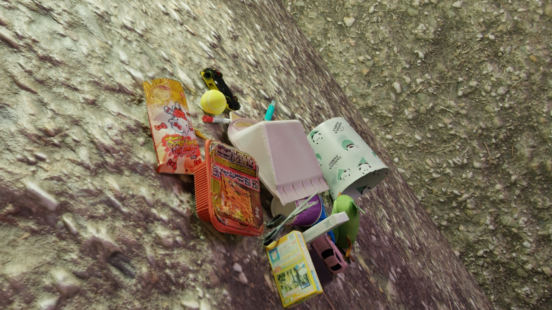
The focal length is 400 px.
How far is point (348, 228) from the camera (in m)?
1.13
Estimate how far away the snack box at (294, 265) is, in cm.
84.4
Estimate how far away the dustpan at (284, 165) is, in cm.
103.3
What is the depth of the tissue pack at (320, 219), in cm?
111.2
